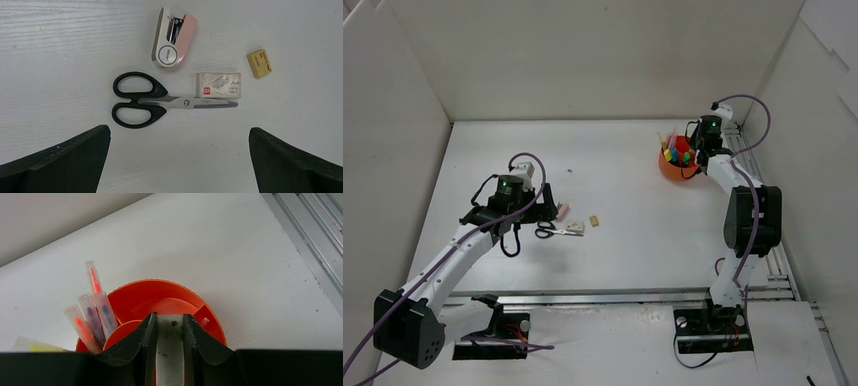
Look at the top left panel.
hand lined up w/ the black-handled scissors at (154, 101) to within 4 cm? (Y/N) N
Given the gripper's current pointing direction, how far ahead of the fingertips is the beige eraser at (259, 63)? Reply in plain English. Close to 14.7 cm.
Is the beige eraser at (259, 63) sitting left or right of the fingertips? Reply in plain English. For the beige eraser at (259, 63), it's right.
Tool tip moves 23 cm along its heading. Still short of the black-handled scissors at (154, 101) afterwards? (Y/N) N
